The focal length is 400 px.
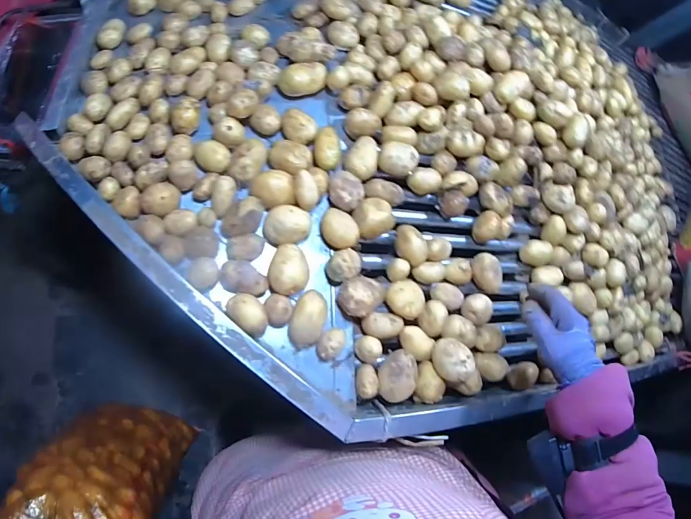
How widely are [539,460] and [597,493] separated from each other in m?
0.080

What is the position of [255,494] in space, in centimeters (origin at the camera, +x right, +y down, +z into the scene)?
(-10.9, 27.5, 40.2)

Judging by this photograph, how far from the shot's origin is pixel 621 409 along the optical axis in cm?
30.5

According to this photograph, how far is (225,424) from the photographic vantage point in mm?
1059

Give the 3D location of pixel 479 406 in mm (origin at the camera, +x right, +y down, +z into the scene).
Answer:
(162, 175, 437)

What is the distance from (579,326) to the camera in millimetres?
370

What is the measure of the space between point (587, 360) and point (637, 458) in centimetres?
12.0

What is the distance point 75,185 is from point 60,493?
464 millimetres

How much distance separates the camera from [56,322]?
90.7 cm

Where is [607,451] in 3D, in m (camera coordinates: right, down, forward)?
(0.262, 0.185, 0.298)

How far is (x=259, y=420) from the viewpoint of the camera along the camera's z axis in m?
1.071

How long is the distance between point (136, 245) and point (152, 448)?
1.985 ft

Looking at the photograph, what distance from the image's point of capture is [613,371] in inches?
13.28

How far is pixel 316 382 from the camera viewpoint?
43.7 cm

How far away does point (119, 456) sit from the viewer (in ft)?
2.003

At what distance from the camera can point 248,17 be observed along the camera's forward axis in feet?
1.697

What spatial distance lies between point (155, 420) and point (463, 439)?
3.198 feet
